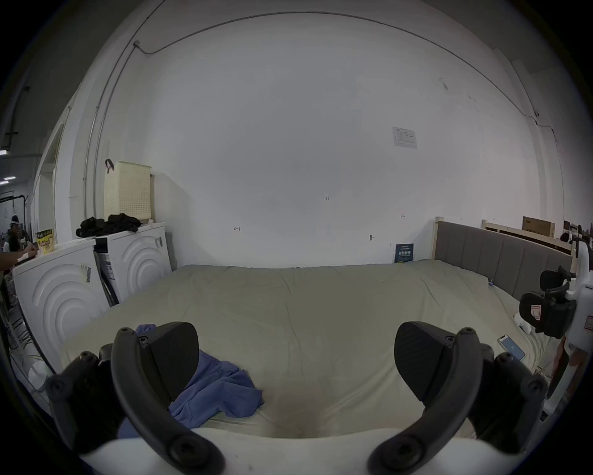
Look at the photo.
(1) How far into the scene is the spot at pixel x=268, y=104, counting from the camera (inches)?
Solution: 41.3 inches.
(2) Tell me the distance between the camera and the spot at pixel x=204, y=211. [inches]
Solution: 47.5 inches.
(3) Which object, the spot at pixel x=144, y=203 or the spot at pixel x=202, y=364, has more distance to the camera?
Solution: The spot at pixel x=144, y=203.
(4) What's the camera depth reading for the spot at pixel x=369, y=98 (inches)?
Solution: 39.9 inches.
(5) I want to know how far the spot at pixel x=199, y=241 is from the camera. [inches]
Solution: 49.3 inches.
(6) Checking: how far is the spot at pixel x=385, y=128 from my camera right now (inches)?
Solution: 41.7 inches.
